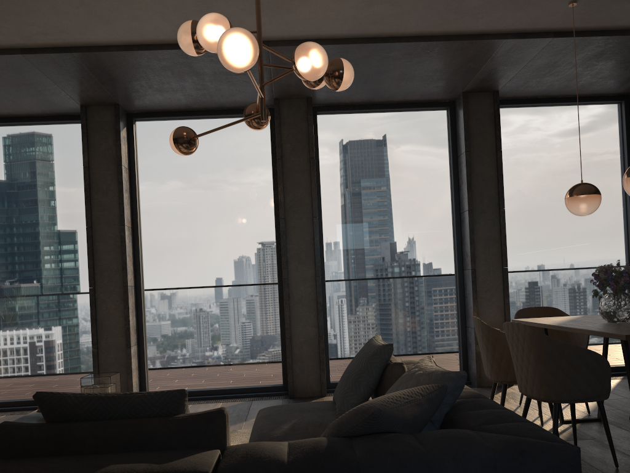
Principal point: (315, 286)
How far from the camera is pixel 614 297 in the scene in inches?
137

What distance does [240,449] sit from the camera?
172 cm

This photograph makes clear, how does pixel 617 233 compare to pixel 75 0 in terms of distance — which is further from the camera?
pixel 617 233

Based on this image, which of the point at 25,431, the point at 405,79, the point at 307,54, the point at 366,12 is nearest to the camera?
the point at 25,431

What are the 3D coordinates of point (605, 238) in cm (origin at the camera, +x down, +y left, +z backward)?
(-52, -314, -588)

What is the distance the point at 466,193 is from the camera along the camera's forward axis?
18.2 feet

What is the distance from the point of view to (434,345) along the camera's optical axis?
19.0 feet

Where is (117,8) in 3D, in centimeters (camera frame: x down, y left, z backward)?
(-189, 134, -370)

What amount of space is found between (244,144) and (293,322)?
1.95 m

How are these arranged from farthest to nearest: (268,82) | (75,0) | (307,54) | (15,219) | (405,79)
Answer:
(15,219)
(405,79)
(75,0)
(268,82)
(307,54)

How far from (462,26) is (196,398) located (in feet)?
13.7

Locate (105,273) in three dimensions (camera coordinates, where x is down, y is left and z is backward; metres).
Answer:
(-0.12, 2.08, -5.39)

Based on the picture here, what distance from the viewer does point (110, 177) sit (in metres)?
5.40

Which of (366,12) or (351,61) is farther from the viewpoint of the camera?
(351,61)

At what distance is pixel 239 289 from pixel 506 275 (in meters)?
2.75

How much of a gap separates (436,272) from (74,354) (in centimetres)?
390

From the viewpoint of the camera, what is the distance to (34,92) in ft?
16.3

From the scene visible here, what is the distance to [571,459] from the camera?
163 centimetres

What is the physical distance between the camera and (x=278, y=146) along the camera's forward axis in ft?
17.9

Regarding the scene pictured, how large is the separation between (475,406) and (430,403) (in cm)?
23

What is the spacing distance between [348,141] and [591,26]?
2.40 meters

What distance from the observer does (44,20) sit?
3.81 m

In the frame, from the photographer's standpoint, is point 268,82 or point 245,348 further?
point 245,348
